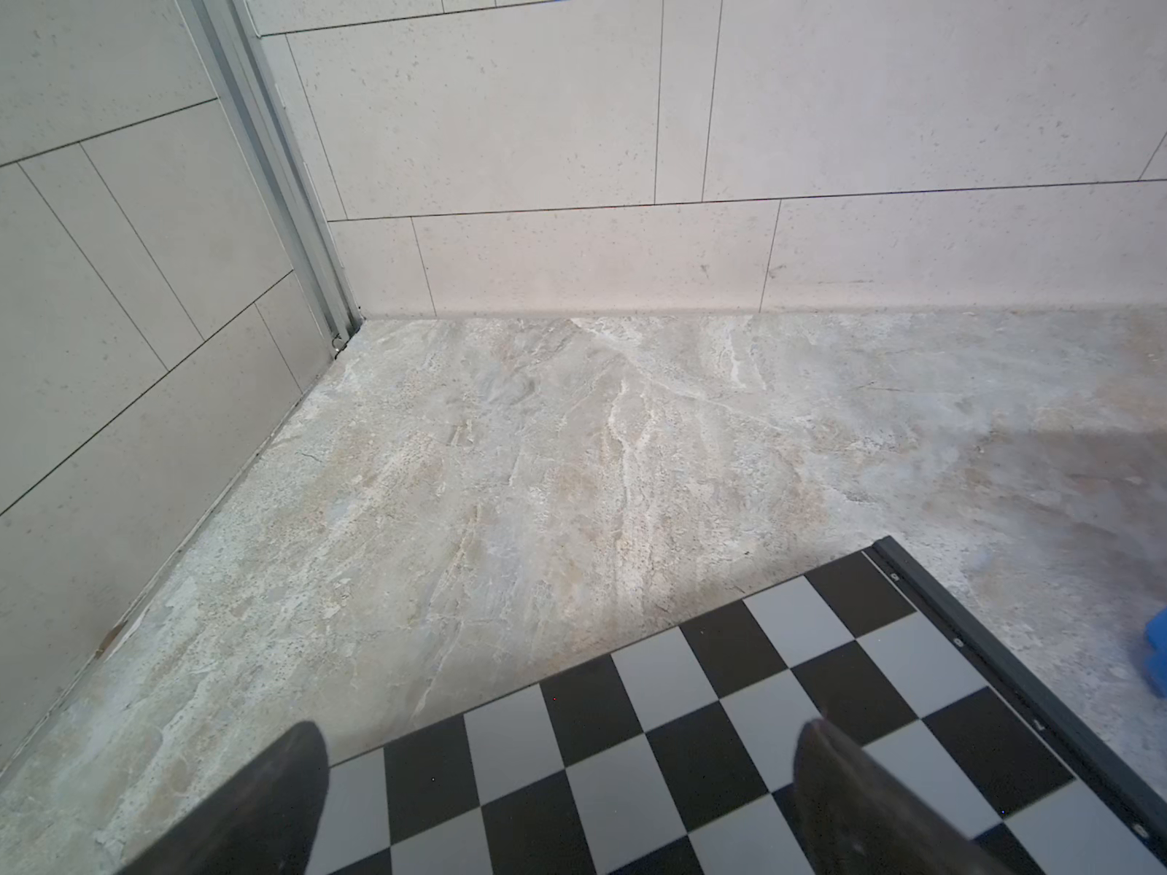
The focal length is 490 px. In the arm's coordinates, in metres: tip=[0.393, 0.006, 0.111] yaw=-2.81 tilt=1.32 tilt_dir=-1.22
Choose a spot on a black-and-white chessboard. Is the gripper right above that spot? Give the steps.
Black-and-white chessboard: at (623, 767)
Spot straight below the gripper: (591, 826)
Gap right in the picture ≈ 0.011 m
Gap up in the picture ≈ 0.012 m
Picture right, in the arm's axes = (cos(yaw), sin(yaw)) = (cos(-2.81), sin(-2.81)) = (-0.946, -0.326)
Picture up, in the arm's axes = (-sin(yaw), cos(yaw)) = (0.326, -0.946)
Move = gap right · picture right + gap up · picture up = 0.011 · (-0.946, -0.326) + 0.012 · (0.326, -0.946) = (-0.006, -0.015) m
New position = tip + move = (0.393, 0.006) + (-0.006, -0.015) = (0.387, -0.009) m
Length of the move = √((-0.006)² + (-0.015)²) = 0.016 m
Lined up (within 0.02 m)? 0.016 < 0.02, so yes
